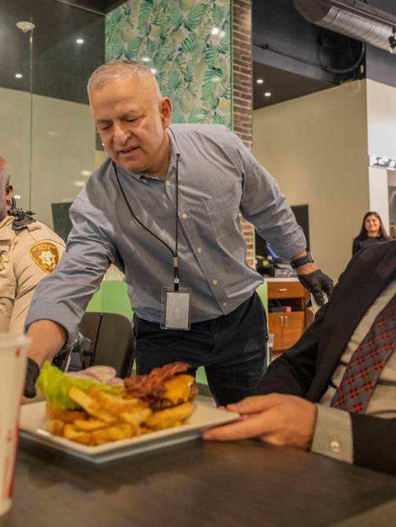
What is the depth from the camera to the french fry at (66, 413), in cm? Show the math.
Opposite edges: (45, 411), (86, 416)
Physical size across the view ~ 6.1 cm
Size in the image = sqrt((86 - 45)**2 + (416 - 411)**2) = 41 px
Focal length ~ 580 px
Depth = focal length * physical size / size in the image = 580 * 6.1 / 41 = 86.3 cm
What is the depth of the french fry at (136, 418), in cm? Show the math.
Opposite edges: (121, 418), (152, 412)
Physical size across the view ~ 4.5 cm
Size in the image = sqrt((152 - 121)**2 + (418 - 412)**2) = 32 px
Depth = focal length * physical size / size in the image = 580 * 4.5 / 32 = 81.6 cm
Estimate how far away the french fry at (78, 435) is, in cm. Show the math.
Opposite edges: (63, 430), (92, 441)
Physical size across the view ~ 4.4 cm
Size in the image = sqrt((92 - 63)**2 + (441 - 430)**2) = 31 px
Depth = focal length * physical size / size in the image = 580 * 4.4 / 31 = 82.3 cm
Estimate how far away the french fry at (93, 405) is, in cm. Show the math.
Opposite edges: (69, 394), (116, 417)
Physical size across the view ~ 7.7 cm
Size in the image = sqrt((116 - 69)**2 + (417 - 394)**2) = 52 px
Depth = focal length * physical size / size in the image = 580 * 7.7 / 52 = 85.9 cm
